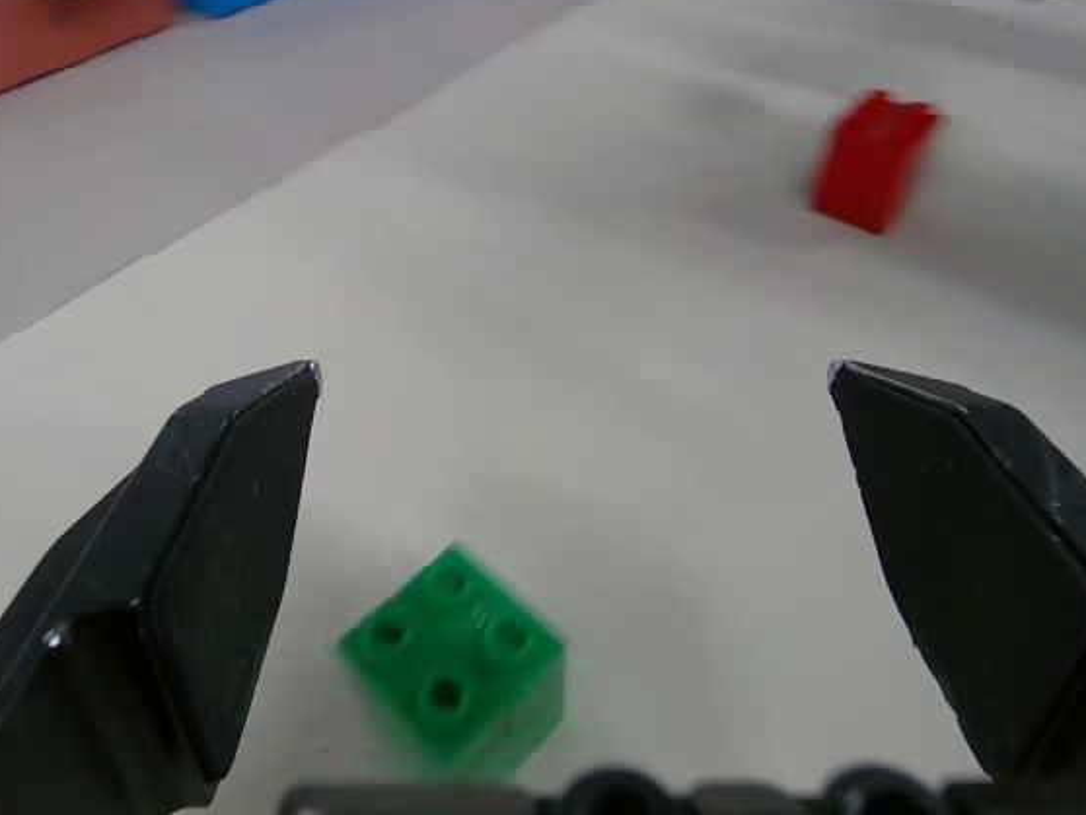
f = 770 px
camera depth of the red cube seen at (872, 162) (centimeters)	26.6
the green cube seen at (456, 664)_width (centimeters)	3.1
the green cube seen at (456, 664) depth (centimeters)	13.4
